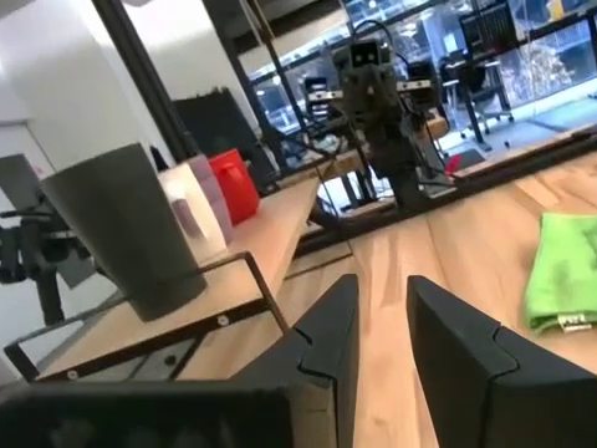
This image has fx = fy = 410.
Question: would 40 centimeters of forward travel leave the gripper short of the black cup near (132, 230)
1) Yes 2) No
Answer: 2

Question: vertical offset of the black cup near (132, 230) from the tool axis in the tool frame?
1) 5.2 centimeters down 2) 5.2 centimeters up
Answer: 1

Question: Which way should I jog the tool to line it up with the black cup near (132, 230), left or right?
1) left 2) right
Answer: 1

